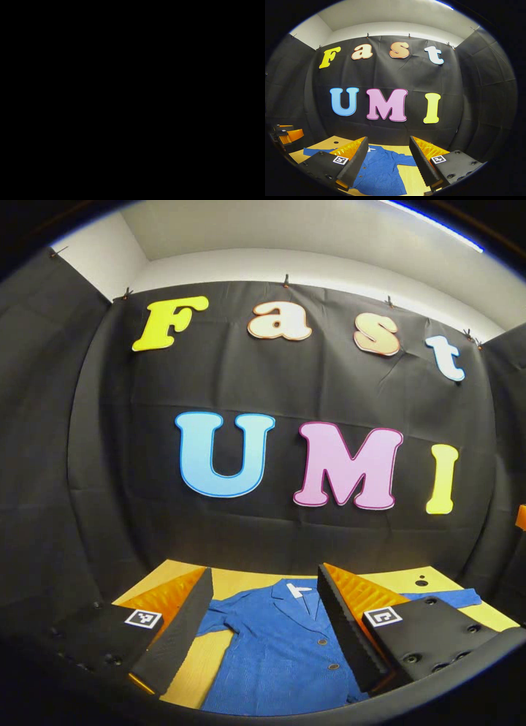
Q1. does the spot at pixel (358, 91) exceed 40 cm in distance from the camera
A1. Yep

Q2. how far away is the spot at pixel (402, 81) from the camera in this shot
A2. The distance between the lens and the spot at pixel (402, 81) is 76.7 cm.

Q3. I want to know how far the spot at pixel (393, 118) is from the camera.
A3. The spot at pixel (393, 118) is at a depth of 75.2 cm.

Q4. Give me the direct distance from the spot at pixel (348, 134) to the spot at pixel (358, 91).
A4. The distance of the spot at pixel (348, 134) from the spot at pixel (358, 91) is about 55.1 cm.

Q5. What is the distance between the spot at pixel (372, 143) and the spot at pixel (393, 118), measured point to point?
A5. Measured in 3D, the distance from the spot at pixel (372, 143) to the spot at pixel (393, 118) is 40.2 cm.

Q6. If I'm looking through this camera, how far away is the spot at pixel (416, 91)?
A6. Relative to the camera, the spot at pixel (416, 91) sits at a depth of 76.6 cm.

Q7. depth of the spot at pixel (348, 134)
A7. The spot at pixel (348, 134) has a depth from the camera of 77.4 cm.

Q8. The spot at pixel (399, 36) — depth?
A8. The camera's distance to the spot at pixel (399, 36) comes out to 80.5 cm.

